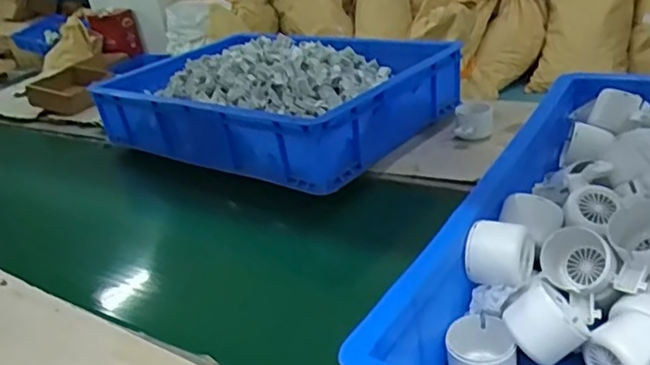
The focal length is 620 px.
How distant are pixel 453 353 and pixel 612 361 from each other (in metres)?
0.126

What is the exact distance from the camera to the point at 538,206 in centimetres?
59.9

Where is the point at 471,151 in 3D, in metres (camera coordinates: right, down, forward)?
(0.228, -0.049, 0.962)

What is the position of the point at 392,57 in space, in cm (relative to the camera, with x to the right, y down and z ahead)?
(13.1, -24.2, 119.8)

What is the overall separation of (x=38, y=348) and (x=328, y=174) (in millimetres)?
419

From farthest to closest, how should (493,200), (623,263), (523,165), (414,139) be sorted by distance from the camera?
(414,139)
(523,165)
(493,200)
(623,263)

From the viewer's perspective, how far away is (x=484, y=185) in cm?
61.5

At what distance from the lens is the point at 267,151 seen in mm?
905

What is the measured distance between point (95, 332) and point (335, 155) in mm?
383

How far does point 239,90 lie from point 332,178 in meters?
0.244

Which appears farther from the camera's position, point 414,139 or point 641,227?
point 414,139

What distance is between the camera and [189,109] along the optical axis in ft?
3.121

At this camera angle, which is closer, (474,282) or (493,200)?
(474,282)

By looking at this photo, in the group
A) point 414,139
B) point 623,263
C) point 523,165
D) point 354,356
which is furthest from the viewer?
point 414,139

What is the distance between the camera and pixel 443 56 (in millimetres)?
1034

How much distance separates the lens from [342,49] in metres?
1.144

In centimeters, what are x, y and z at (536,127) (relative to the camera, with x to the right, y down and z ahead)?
(24.7, -6.4, 72.2)

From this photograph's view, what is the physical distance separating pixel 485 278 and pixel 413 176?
37.7cm

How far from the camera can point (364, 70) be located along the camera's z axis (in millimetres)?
1117

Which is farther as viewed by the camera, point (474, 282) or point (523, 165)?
point (523, 165)

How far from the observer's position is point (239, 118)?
90.0cm

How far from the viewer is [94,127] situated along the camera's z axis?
50.67 inches

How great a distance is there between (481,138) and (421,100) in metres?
0.117
